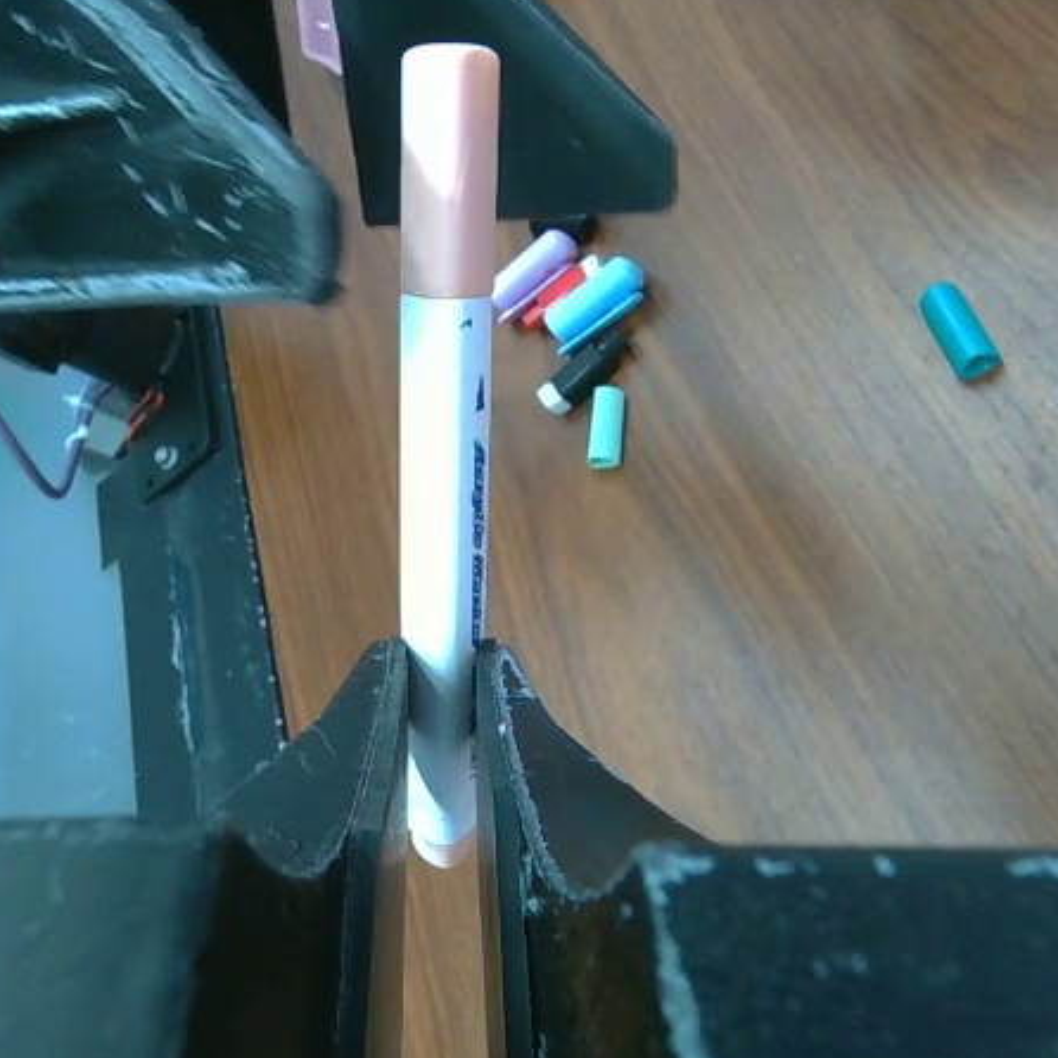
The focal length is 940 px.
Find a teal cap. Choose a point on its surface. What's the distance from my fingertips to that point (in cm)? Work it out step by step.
Where the fingertips would meet: pixel (444, 663), depth ≈ 14.9 cm
Teal cap: pixel (959, 330), depth ≈ 28.4 cm
Ahead = object depth - fingertip depth = 28.4 - 14.9 = 13.5 cm
Right of the fingertips ≈ 15.7 cm
Down from the fingertips ≈ -8.5 cm
Straight-line distance = √(ahead² + right² + down²) = √(13.5² + 15.7² + (-8.5)²) = 22.4 cm
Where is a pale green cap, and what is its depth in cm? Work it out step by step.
Position in the image: (608, 425)
Opposite edges: (604, 469), (609, 386)
Apparent size = √((609 - 604)² + (469 - 386)²) = 83 px
Real size ≈ 3.3 cm
Distance = focal length × real size / apparent size = 940 × 3.3 / 83 = 37.4 cm
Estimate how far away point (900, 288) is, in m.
0.309
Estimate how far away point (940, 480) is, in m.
0.286
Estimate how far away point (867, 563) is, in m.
0.293
